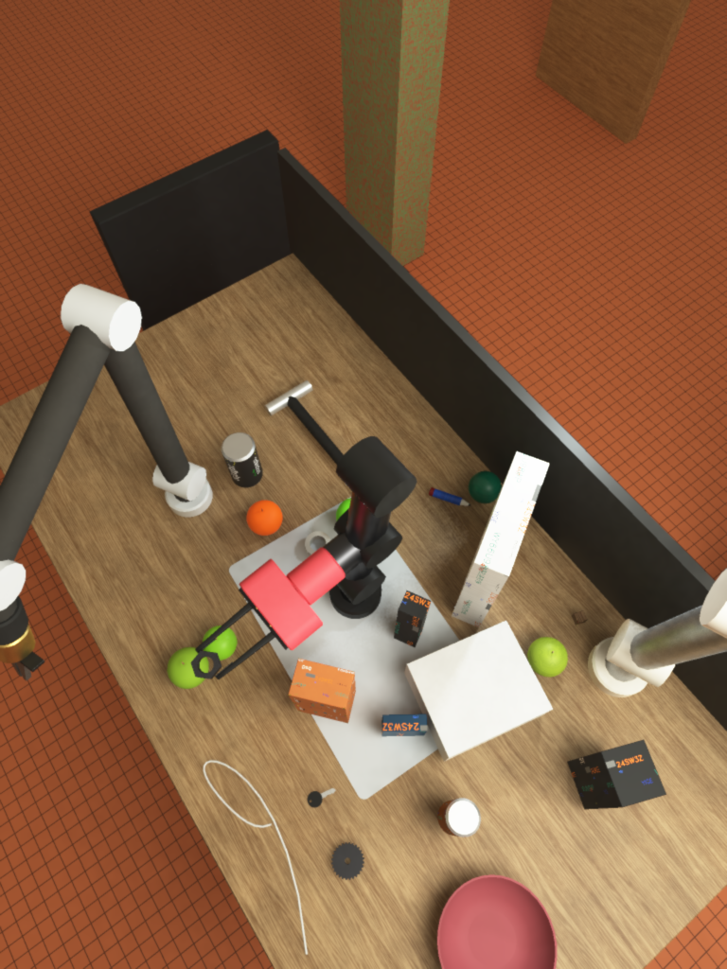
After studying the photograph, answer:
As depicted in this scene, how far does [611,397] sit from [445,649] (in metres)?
1.684

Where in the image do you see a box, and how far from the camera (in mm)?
[501, 539], 1036 mm

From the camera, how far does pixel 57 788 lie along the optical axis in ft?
6.404

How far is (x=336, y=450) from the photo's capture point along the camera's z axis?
1.422 m

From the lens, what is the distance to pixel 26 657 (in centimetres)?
99.0

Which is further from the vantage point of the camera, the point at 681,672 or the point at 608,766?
the point at 681,672

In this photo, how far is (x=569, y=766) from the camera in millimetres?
1170

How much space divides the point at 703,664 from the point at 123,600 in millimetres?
1050

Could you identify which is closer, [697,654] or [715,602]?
[715,602]

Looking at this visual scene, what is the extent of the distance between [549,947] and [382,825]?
0.987 feet

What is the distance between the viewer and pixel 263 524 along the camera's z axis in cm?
131.4

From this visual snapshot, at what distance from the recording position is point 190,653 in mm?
1200

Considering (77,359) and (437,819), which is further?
(437,819)

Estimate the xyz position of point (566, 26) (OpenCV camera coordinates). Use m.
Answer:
(0.921, -2.077, 3.082)

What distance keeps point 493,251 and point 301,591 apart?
2.261m

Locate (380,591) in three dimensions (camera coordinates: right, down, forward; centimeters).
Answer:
(3.1, 20.2, 127.5)

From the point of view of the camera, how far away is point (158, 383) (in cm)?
152.9

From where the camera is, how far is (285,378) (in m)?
1.535
